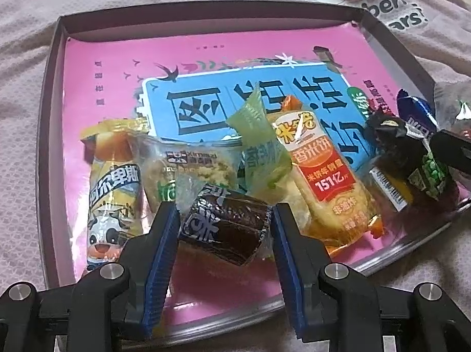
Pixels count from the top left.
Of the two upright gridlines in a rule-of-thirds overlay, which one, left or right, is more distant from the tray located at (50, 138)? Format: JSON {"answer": "right"}
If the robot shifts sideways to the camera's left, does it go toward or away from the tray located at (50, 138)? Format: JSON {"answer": "toward"}
